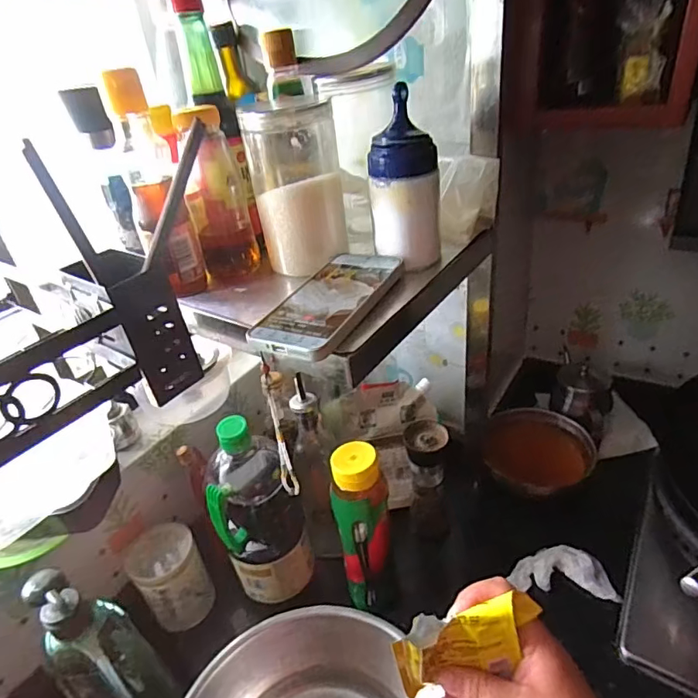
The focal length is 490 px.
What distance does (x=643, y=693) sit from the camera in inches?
20.62

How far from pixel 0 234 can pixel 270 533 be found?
0.425 metres

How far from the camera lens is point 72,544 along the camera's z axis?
1.916 ft

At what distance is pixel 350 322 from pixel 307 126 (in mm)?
174

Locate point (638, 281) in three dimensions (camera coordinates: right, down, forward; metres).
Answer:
(0.480, -0.112, 0.808)

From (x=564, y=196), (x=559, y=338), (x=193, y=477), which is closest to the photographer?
(x=193, y=477)

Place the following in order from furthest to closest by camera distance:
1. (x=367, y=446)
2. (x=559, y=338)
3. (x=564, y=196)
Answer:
(x=559, y=338), (x=564, y=196), (x=367, y=446)

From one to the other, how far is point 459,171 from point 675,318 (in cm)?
54.3

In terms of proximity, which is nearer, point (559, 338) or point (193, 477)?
point (193, 477)

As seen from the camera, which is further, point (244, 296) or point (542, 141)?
point (542, 141)

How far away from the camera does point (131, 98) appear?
1.280ft

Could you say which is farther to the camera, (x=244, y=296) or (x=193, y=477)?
(x=193, y=477)

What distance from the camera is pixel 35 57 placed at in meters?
0.457

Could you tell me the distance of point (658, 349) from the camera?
846 mm

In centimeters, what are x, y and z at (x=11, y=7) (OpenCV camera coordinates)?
(-29.9, -30.3, 43.2)

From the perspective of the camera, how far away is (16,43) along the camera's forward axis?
44.2cm

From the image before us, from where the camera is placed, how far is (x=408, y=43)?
0.566m

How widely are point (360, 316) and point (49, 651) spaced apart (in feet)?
1.361

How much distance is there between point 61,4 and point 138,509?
0.574 m

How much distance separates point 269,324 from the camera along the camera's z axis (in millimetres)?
385

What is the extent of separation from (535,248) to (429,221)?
50.6 centimetres

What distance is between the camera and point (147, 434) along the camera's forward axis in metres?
0.666

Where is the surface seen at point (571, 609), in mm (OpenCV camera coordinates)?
(278, 326, 610)
